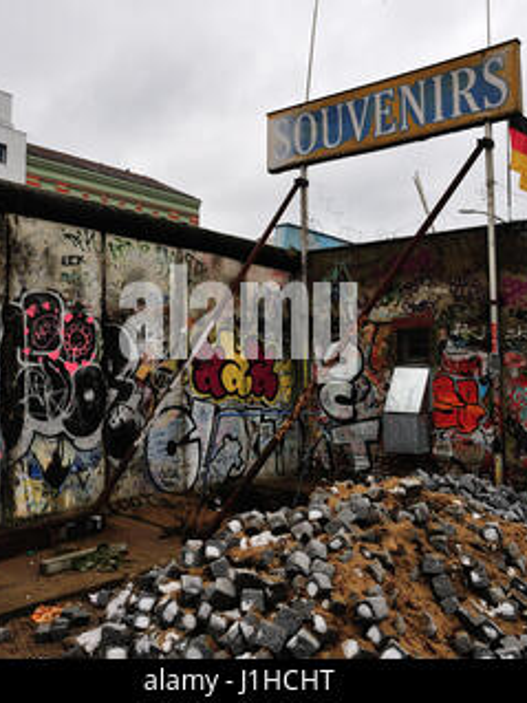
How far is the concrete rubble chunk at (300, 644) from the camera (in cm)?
359.0
